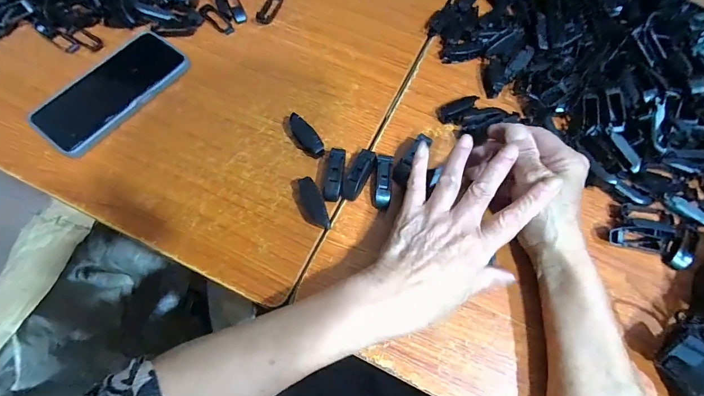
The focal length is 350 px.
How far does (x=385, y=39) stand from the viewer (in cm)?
44.7

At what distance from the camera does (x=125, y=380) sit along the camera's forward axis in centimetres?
24.9

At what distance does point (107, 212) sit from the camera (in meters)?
0.343

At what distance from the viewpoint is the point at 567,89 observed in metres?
0.388

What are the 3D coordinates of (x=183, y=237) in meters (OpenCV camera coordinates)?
(-0.160, 0.038, 0.335)

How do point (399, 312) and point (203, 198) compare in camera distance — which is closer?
point (399, 312)

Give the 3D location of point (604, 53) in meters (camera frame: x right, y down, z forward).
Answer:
(0.287, -0.165, 0.399)

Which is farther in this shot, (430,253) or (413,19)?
(413,19)

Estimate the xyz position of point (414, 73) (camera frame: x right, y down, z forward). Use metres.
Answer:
(0.076, -0.150, 0.424)

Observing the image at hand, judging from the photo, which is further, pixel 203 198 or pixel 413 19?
pixel 413 19

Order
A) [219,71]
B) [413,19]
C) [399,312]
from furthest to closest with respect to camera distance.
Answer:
[413,19] → [219,71] → [399,312]

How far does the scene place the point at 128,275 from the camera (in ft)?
2.011

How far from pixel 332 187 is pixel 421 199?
88 mm

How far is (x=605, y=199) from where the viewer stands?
1.196 ft

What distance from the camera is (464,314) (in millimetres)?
313

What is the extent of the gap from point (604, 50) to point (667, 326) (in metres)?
0.296

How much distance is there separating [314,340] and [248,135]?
23.0 cm

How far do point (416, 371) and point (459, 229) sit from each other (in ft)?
0.414

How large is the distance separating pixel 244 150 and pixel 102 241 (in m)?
0.325

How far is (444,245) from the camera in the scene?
10.87 inches

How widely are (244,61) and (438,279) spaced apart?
0.335m

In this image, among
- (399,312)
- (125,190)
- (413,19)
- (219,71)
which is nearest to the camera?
(399,312)

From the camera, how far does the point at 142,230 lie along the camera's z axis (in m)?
0.337
